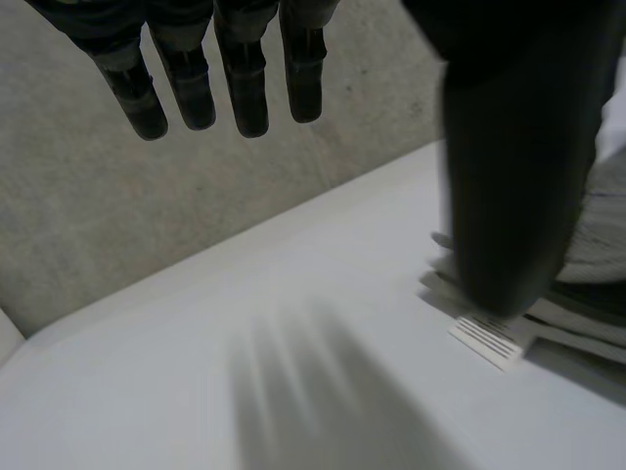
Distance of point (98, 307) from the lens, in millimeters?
~610 millimetres.
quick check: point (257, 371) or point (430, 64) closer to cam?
Point (257, 371).
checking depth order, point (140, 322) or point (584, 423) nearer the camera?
Point (584, 423).
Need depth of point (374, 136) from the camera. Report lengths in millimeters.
~708 millimetres.
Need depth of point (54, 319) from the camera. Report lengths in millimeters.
~632 millimetres.
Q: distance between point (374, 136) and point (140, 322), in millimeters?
~496 millimetres.
